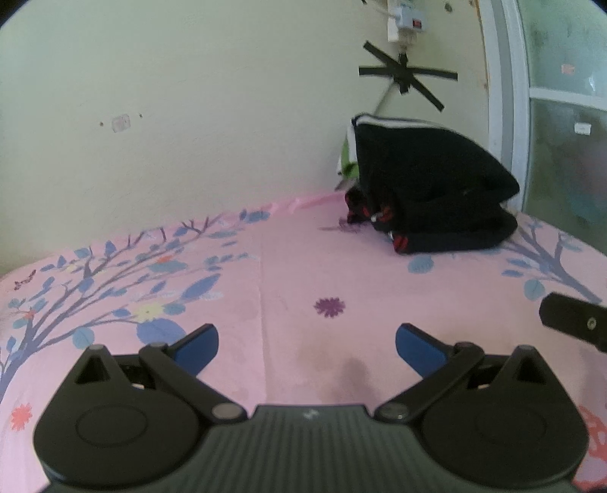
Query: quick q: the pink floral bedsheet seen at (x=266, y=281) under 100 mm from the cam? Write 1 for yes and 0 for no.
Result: 0
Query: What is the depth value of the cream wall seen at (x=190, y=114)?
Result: The cream wall seen at (x=190, y=114) sits about 383 mm away.
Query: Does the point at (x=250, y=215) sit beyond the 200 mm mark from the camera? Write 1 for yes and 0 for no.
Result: 1
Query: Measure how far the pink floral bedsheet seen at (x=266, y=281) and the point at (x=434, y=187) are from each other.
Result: Straight line: 225 mm.
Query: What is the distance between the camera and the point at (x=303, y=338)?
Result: 202 mm from the camera.
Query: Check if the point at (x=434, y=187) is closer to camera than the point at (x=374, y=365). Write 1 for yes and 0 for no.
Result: 0
